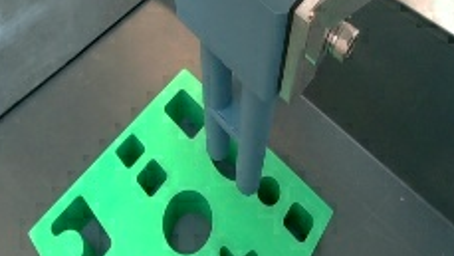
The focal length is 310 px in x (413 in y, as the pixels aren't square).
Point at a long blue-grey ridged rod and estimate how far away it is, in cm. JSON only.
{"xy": [254, 114], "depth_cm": 16.7}
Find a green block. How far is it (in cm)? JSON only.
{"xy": [117, 249], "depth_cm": 31.1}
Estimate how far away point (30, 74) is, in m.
0.46
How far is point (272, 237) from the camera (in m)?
0.32
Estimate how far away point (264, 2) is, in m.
0.11
